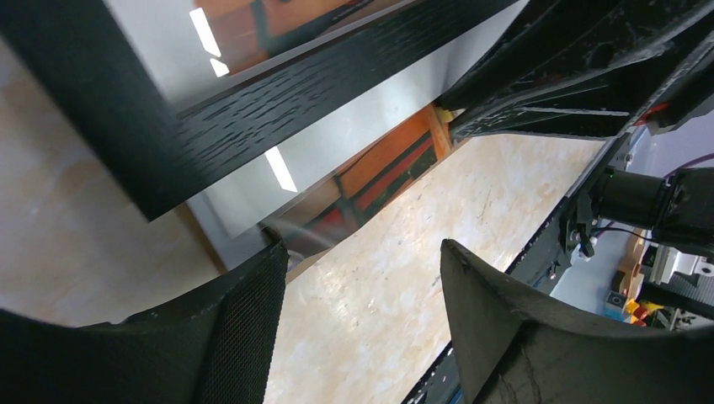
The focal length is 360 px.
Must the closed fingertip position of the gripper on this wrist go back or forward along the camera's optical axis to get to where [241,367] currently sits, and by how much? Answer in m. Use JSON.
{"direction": "back", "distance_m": 0.054}

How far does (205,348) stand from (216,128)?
0.061 meters

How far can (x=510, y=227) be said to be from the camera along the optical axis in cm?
32.1

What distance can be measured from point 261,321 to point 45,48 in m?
0.086

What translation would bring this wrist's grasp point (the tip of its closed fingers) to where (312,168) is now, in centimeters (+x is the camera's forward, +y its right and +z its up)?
(0.5, -2.1, 3.3)

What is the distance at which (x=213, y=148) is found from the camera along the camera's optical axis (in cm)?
10.6

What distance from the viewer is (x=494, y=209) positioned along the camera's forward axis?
28.8 cm

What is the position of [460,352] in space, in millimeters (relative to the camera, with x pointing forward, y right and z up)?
(114, 31, -47)

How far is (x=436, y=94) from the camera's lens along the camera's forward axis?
0.642 ft

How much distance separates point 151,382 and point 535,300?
8.0cm

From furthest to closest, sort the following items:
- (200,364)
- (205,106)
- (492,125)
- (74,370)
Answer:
(492,125) > (205,106) > (200,364) > (74,370)

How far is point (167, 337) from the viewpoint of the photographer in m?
0.060

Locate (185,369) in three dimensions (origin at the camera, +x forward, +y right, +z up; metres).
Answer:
(0.066, -0.033, -0.031)

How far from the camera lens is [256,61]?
0.410ft

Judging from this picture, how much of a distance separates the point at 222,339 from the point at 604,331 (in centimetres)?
7.7

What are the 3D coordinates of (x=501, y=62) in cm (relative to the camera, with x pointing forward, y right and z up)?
(16.9, 6.4, 6.5)

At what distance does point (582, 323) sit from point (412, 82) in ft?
0.463

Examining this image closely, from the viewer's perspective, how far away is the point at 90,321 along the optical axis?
0.372 feet

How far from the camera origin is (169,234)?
0.402 feet

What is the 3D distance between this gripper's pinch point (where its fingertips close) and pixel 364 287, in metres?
0.061

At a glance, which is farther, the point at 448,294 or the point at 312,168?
the point at 312,168

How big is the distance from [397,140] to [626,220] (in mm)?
381

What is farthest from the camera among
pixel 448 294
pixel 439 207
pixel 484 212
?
pixel 484 212

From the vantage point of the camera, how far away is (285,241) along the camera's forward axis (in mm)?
156

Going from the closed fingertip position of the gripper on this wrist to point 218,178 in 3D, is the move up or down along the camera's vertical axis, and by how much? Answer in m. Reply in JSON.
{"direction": "up", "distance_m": 0.027}

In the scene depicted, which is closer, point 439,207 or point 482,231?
point 439,207

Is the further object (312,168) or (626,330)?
(312,168)
